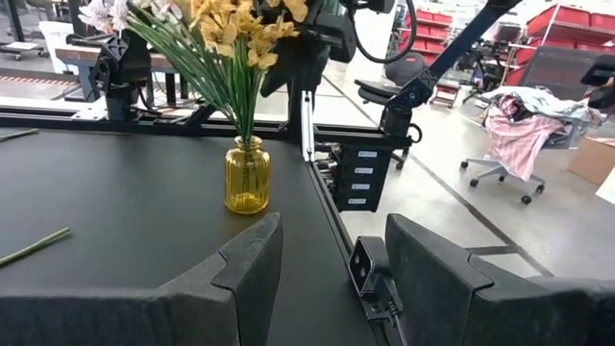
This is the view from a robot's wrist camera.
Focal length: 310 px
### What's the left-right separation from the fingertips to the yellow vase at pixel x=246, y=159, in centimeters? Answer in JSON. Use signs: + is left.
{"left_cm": 9.1}

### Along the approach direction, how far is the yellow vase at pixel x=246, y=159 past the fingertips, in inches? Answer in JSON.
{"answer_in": 11.1}

